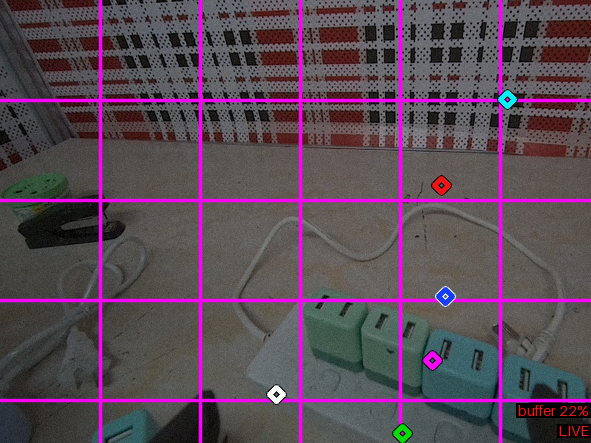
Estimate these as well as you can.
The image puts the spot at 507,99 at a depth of 51.7 cm.
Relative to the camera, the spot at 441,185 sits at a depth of 46.6 cm.
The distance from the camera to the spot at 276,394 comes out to 24.7 cm.
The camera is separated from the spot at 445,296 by 31.1 cm.
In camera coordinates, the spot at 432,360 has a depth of 18.4 cm.
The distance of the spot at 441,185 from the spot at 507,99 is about 20.9 cm.
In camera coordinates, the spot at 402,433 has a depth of 20.1 cm.
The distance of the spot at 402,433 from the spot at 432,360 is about 5.0 cm.
